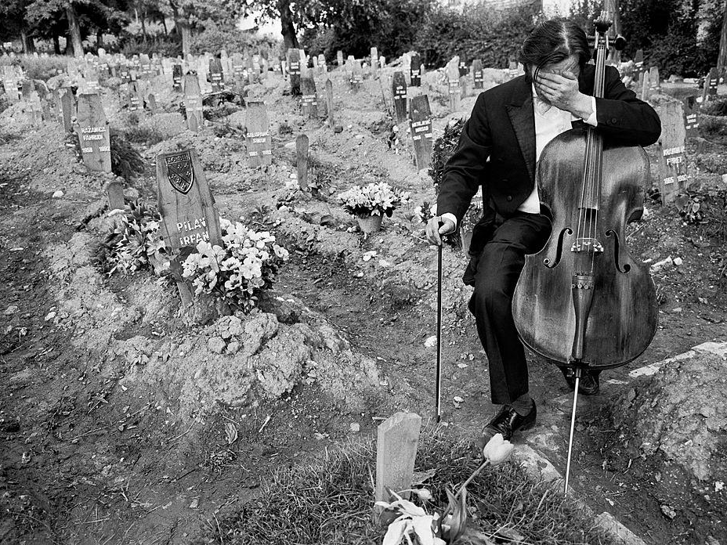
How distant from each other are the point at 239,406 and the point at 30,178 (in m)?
7.08

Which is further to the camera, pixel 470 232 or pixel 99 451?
pixel 470 232

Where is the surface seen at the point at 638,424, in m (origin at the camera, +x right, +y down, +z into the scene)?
(1.41, 0.78, 3.09)

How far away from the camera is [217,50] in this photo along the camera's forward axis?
37.2m

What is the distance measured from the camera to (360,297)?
549 centimetres

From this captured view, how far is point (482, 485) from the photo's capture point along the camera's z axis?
2361 millimetres

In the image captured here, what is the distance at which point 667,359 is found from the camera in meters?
3.84

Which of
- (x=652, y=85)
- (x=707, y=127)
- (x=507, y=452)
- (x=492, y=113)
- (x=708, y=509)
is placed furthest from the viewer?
(x=652, y=85)

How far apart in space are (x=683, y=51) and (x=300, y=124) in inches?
609

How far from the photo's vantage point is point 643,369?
3.82 metres

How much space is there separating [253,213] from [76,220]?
2.07 m

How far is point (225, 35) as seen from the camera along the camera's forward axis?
1578 inches

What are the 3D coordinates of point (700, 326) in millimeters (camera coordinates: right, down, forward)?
(2573, 416, 4589)

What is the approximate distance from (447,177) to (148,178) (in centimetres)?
691

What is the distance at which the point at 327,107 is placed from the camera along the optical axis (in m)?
13.9

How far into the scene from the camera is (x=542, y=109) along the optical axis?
3193 millimetres

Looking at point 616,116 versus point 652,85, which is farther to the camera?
point 652,85

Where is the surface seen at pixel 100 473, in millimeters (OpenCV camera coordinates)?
(-1426, 1090, 3208)

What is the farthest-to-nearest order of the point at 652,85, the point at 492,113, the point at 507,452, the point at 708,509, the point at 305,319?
the point at 652,85, the point at 305,319, the point at 492,113, the point at 708,509, the point at 507,452

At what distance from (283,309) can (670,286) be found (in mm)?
3274

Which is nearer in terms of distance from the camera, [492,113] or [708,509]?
[708,509]

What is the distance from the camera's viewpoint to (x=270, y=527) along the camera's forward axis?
231 centimetres

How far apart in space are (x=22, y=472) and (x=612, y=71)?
3797mm
